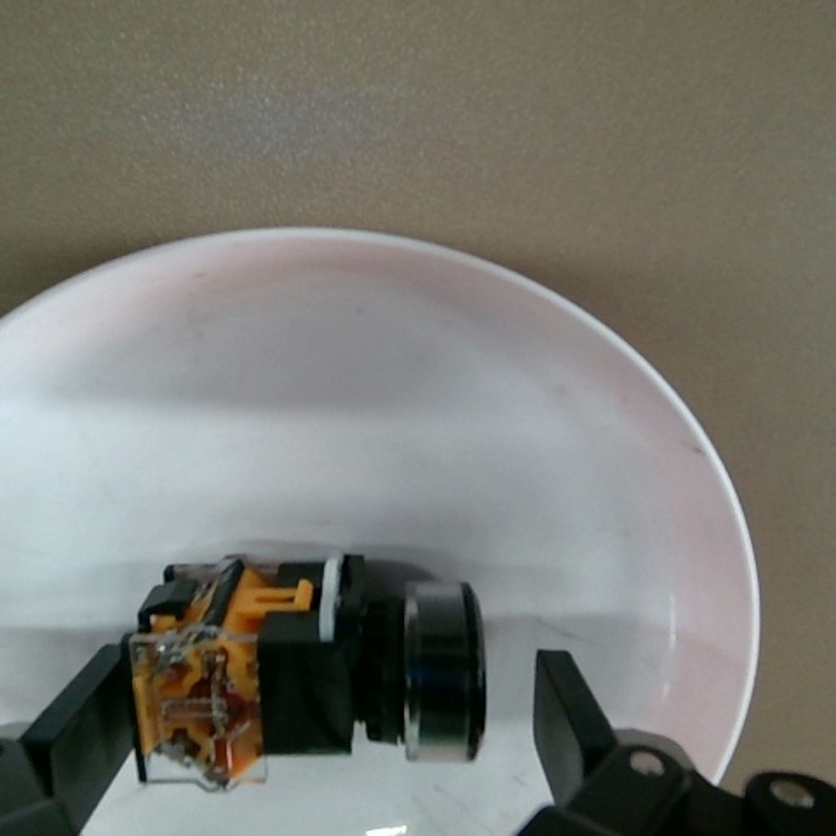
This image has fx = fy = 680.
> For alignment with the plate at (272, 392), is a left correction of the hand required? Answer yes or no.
Yes
